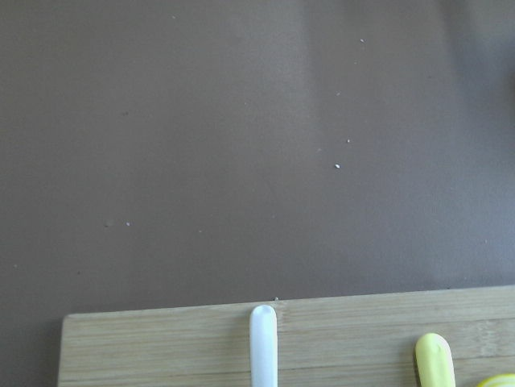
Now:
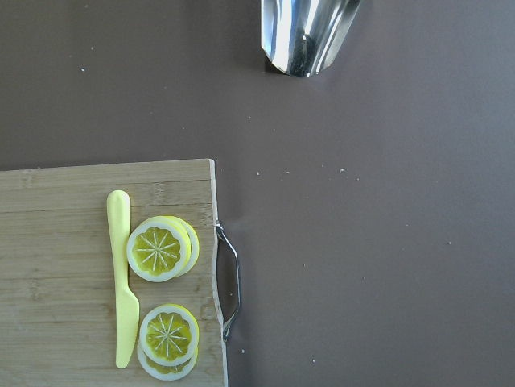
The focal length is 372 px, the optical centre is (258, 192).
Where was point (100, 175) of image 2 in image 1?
[392, 309]
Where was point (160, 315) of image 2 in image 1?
out of view
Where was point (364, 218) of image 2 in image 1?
out of view
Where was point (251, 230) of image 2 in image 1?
out of view
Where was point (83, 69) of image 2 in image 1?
[337, 165]
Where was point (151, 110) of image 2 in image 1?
[438, 217]
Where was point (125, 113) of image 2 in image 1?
[400, 220]
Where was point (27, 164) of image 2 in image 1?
[259, 293]
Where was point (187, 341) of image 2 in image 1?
out of view
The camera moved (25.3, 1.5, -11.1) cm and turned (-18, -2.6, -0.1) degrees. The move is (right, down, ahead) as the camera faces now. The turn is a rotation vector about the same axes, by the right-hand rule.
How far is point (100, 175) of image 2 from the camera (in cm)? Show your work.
Same point in image 1: (392, 309)
Lens distortion: small
Without the rotation = (392, 309) rotated by (18, 2.6, 0.1) degrees = (405, 190)
Shift in x = 405 - 100 = 305 px
Pixels from centre = 405 - 258 = 147 px
Depth = (focal length * move right - pixels from centre * move ahead) / shift = (372 * 25.3 - 147 * (-11.1)) / 305 = (9411.6 - (-1631.7)) / 305 = 11043.3 / 305 = 36.2 cm
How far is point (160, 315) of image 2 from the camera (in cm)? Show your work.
Same point in image 1: out of view, so can't triangulate
Depth ~ 35.4 cm
